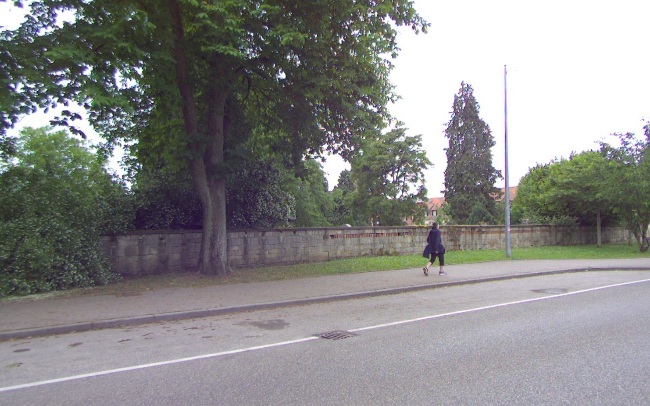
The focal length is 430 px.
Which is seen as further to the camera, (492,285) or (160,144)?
(160,144)

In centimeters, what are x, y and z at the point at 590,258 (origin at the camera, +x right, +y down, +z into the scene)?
(1048, 211, 1790)

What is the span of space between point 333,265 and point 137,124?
941cm

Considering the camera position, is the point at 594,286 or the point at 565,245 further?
the point at 565,245

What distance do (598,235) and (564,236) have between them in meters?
5.56

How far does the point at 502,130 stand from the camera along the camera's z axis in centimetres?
1953

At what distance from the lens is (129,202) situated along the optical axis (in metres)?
14.1

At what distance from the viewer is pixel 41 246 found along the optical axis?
913cm

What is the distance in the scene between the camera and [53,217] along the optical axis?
9667 millimetres

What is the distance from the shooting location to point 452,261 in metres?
16.1

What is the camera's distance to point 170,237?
45.2 ft

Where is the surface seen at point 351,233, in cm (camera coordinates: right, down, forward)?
(108, 125, 1825)

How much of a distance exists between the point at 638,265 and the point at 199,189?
15873mm

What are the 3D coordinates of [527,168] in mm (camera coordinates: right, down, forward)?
(15900, -2634, 35341)

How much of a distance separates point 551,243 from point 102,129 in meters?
23.3

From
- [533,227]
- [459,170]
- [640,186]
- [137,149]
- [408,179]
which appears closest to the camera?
[137,149]

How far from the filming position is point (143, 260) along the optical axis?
13221 millimetres

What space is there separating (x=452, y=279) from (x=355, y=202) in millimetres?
49205

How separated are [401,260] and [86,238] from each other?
10.2 meters

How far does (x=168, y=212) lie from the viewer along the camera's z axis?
14256 millimetres

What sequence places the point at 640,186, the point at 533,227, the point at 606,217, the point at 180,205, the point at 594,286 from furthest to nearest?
the point at 606,217 > the point at 533,227 > the point at 640,186 > the point at 180,205 > the point at 594,286

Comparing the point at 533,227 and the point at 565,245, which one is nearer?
the point at 565,245

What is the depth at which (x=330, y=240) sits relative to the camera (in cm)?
1746
